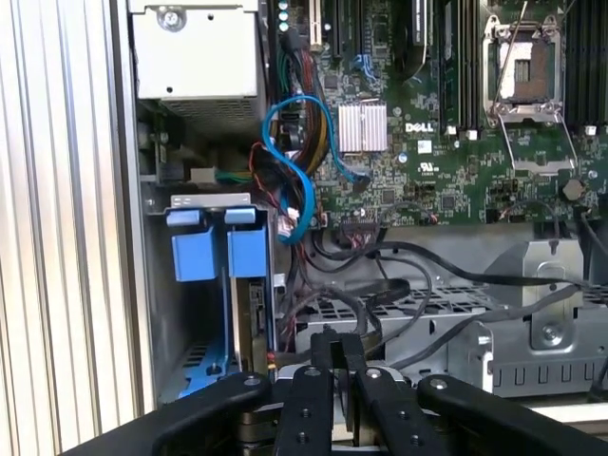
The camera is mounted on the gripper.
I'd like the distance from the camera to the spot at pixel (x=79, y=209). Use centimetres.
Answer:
35
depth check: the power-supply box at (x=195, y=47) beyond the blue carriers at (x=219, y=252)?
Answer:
no
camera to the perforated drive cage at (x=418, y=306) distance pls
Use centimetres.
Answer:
31
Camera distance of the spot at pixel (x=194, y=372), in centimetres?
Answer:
25
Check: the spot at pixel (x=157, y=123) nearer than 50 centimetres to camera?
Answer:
yes
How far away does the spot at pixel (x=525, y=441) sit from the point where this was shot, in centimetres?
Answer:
8
